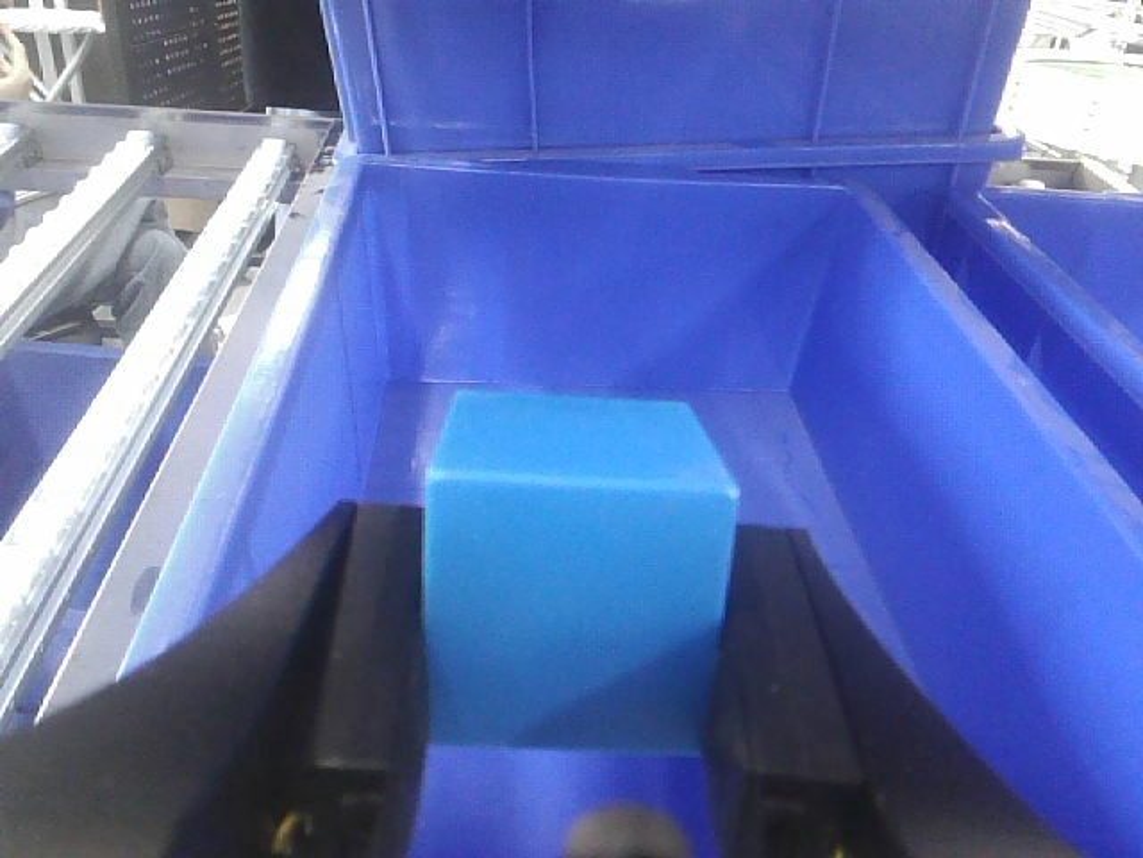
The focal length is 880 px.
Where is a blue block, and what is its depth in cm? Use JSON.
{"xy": [581, 526], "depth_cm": 9.5}
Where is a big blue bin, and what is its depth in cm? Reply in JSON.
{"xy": [876, 420], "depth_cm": 53.7}
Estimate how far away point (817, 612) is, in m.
0.095
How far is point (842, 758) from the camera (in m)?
0.074
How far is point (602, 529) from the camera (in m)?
0.095
